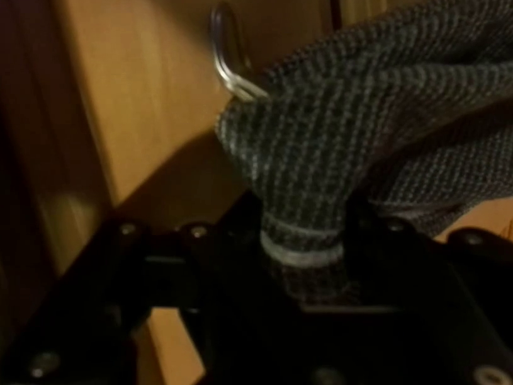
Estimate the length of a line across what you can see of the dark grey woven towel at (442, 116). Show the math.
Real size ≈ 7.3 cm
Opposite edges: (397, 9), (479, 202)
Size in pixels = √((479 - 397)² + (202 - 9)²) = 210 px
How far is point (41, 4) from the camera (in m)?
0.109
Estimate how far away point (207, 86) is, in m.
0.143
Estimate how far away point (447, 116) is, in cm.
14.3
